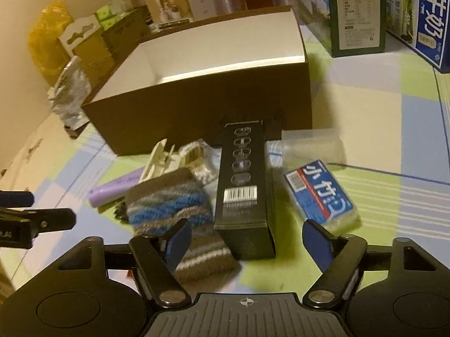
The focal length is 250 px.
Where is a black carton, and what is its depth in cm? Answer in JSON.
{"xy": [244, 206], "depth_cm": 20.7}
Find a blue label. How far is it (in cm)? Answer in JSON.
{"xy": [319, 195], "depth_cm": 25.4}
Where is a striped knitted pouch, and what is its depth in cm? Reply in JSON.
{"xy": [157, 203], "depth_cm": 27.2}
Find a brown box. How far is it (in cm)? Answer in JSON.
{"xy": [191, 79], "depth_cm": 28.8}
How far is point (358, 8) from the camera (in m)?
0.385
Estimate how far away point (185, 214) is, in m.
0.271
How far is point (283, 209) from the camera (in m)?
0.287
